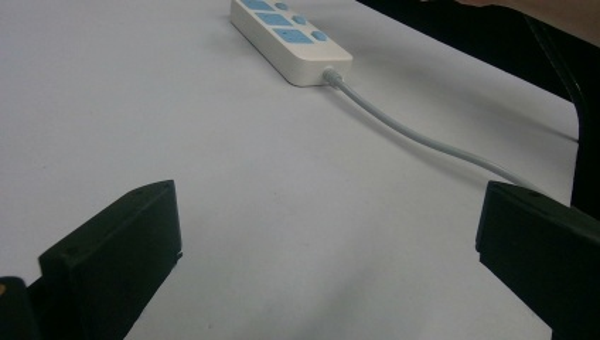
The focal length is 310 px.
By my estimate, the power strip @ column 290, row 36 is 31.2 cm from the camera.
The distance separating the surface at column 187, row 303 and the power strip @ column 290, row 36 is roughly 26.7 cm.
Of the pair the surface at column 187, row 303 and the surface at column 464, row 291, the one farther out is the surface at column 464, row 291.
The surface at column 340, row 218 has a depth from the camera of 18.8 cm.
